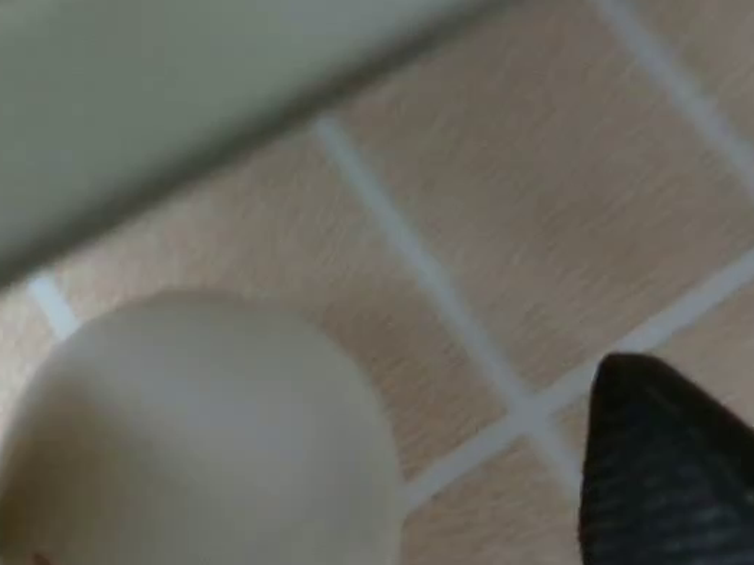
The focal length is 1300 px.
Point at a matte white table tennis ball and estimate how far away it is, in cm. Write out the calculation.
Position in the image: (193, 479)
Edge pixels: (0, 451), (395, 451)
Apparent size = 395 - 0 = 395 px
Physical size: about 3.6 cm
Distance from the camera = focal length * physical size / apparent size = 1300 * 3.6 / 395 = 11.8 cm
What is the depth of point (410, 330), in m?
0.152
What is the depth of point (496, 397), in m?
0.150
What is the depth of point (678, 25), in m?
0.162
